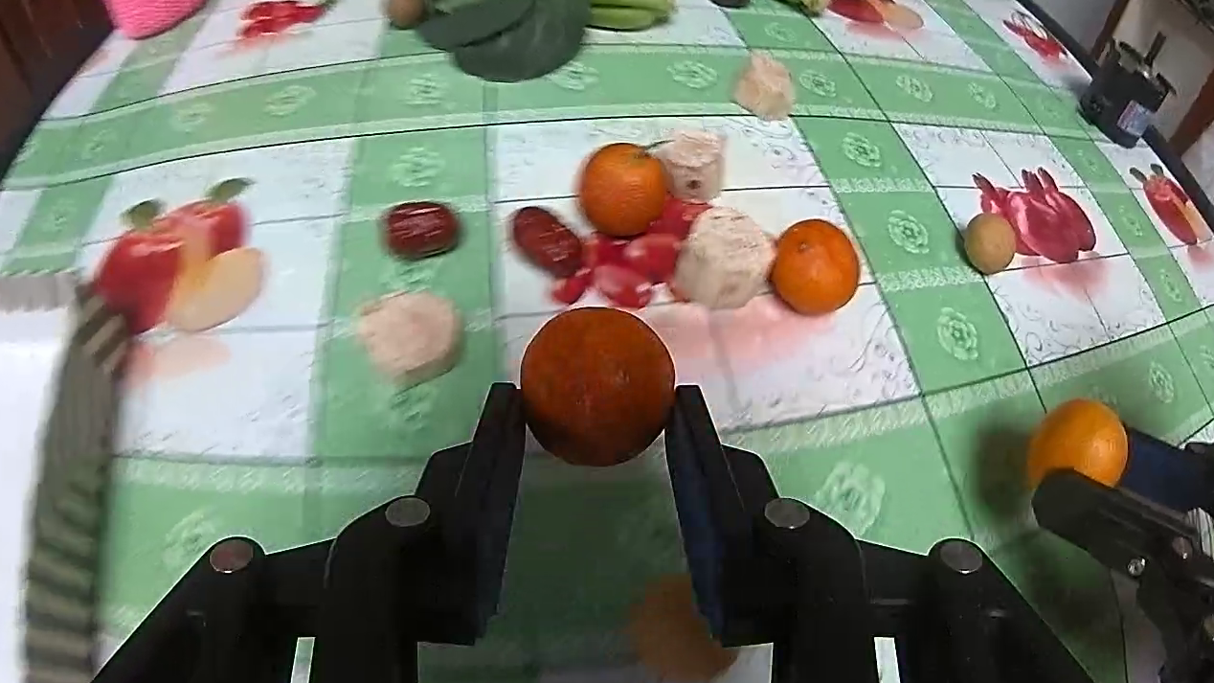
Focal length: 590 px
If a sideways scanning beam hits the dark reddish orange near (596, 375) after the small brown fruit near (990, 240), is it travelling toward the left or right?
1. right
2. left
2
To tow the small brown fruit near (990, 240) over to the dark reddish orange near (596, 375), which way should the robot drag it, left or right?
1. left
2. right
1
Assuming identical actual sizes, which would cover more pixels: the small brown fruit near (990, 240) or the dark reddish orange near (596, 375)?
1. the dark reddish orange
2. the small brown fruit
1
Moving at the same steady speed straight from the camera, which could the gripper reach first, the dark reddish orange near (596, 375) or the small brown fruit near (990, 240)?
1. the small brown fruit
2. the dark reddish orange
2
